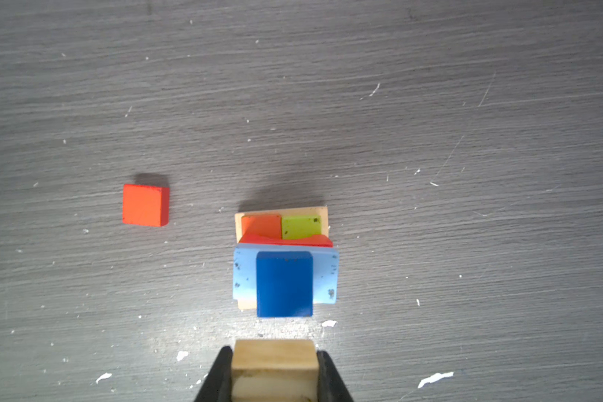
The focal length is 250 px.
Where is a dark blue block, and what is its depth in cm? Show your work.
Location: (284, 283)
Endpoints: (256, 284), (312, 283)
Size in the image = sqrt((312 - 256)^2 + (284 - 283)^2) = 56 px
True size: about 2.9 cm
Distance = focal length * true size / size in the image = 250 * 2.9 / 56 = 12.9 cm
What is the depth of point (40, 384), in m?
0.23
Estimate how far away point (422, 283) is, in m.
0.22
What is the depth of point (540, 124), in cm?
19.8
